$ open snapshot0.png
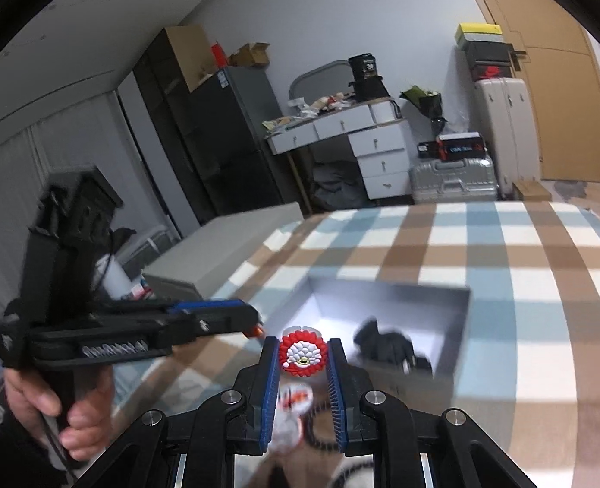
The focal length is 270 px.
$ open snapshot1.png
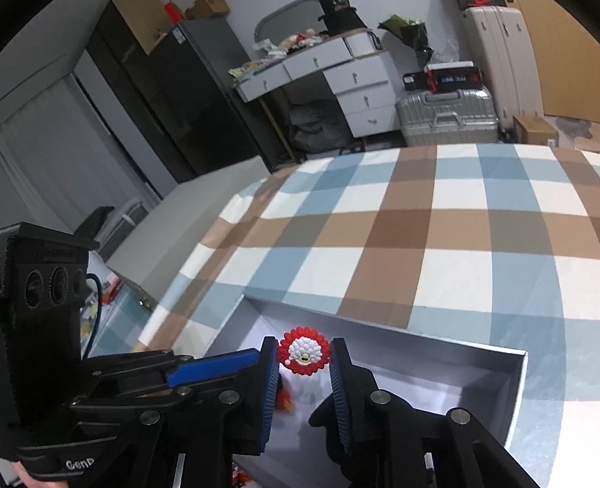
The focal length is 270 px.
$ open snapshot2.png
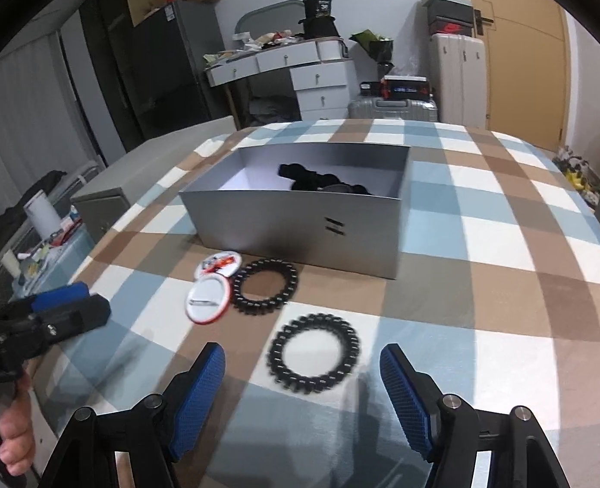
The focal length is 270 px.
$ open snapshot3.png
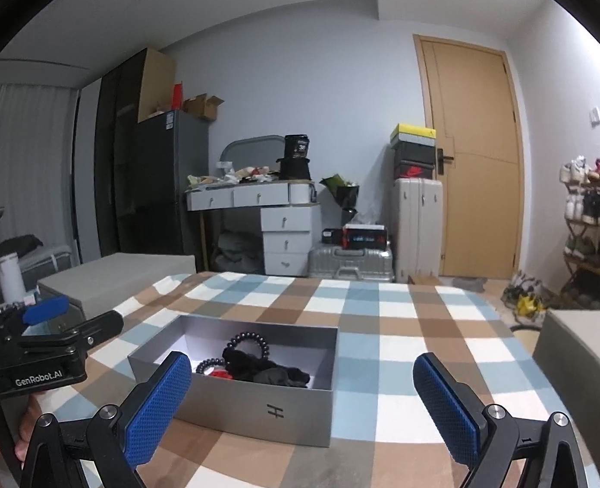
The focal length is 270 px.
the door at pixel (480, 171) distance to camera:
1.7 meters
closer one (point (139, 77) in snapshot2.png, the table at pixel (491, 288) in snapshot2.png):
the table at pixel (491, 288) in snapshot2.png
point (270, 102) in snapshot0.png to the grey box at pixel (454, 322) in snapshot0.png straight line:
2.3 meters
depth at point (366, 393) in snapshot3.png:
0.2 meters
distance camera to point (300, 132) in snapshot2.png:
0.5 meters
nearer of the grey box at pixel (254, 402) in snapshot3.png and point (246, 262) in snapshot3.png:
the grey box at pixel (254, 402) in snapshot3.png
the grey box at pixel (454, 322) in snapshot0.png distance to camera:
0.2 meters
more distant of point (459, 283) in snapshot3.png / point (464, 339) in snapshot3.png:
point (459, 283) in snapshot3.png
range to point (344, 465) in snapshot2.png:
0.1 meters
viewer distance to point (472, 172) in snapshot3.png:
1.8 meters
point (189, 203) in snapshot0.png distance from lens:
2.8 meters
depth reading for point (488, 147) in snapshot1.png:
0.3 meters
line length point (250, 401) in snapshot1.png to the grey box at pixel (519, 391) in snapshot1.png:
0.1 meters
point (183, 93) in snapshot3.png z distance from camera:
2.2 meters
